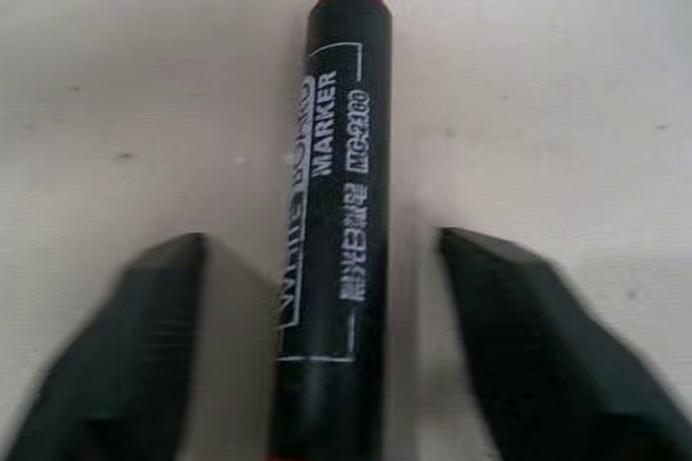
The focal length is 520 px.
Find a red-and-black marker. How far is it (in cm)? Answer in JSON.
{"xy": [324, 457], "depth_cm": 7.9}
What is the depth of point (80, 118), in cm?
11.6
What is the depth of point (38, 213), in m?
0.108
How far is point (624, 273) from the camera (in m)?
0.101
